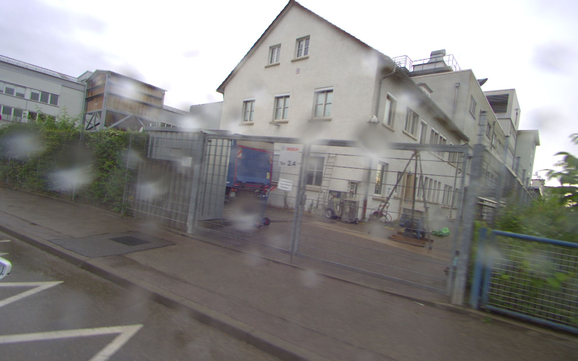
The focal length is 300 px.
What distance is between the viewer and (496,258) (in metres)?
4.03

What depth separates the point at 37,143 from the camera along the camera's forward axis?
408 inches

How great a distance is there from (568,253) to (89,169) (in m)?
11.0

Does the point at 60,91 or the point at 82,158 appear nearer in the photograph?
the point at 82,158

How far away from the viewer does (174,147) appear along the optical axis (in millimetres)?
7322

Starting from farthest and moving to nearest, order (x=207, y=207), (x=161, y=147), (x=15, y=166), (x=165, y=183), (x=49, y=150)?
(x=15, y=166)
(x=49, y=150)
(x=161, y=147)
(x=165, y=183)
(x=207, y=207)

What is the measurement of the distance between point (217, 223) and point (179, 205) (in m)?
1.09

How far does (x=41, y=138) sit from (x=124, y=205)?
5351mm

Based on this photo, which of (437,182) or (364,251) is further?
(437,182)

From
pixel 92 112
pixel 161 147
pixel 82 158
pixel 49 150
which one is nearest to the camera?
pixel 161 147

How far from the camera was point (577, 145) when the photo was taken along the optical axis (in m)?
4.14

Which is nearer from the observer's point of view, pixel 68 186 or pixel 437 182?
pixel 68 186

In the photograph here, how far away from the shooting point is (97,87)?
13147mm

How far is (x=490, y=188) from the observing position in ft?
15.2

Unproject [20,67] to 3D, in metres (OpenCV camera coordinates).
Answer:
(-37.68, -16.31, 41.51)

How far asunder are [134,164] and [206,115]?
28.9 metres

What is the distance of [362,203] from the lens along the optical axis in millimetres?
12967

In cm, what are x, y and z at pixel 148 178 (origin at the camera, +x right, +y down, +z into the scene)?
(-357, -24, 748)

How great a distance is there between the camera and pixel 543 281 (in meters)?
3.93

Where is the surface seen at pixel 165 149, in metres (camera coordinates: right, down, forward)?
(-3.16, -0.96, 7.51)

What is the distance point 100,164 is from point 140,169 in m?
1.62

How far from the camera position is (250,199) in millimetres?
13747

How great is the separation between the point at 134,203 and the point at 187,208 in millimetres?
1936
